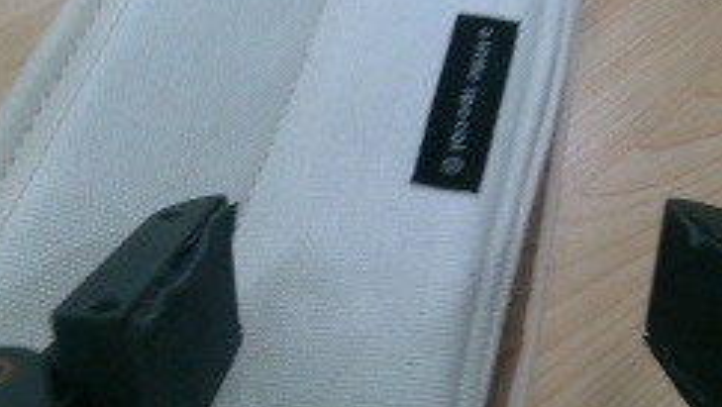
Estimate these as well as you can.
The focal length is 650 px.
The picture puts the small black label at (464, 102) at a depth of seven inches.
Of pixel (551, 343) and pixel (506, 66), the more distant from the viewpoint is pixel (506, 66).
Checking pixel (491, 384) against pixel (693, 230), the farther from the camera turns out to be pixel (491, 384).
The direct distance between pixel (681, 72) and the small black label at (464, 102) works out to three inches.
